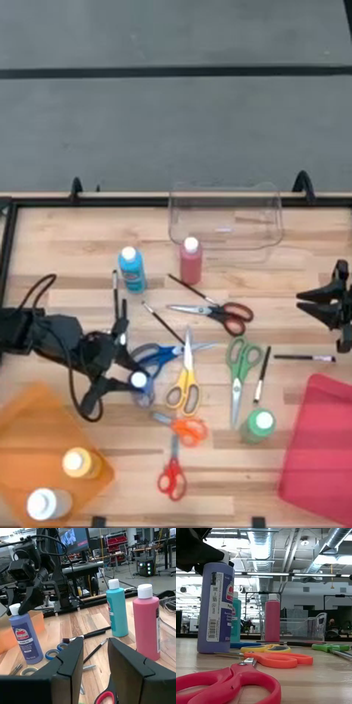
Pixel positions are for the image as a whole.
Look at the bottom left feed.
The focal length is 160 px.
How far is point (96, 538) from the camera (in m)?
4.54
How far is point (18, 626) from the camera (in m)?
0.38
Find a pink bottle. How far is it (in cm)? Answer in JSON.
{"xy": [145, 622], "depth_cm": 30.9}
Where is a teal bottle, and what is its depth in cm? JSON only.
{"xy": [118, 608], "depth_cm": 42.6}
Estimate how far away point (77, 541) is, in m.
1.14
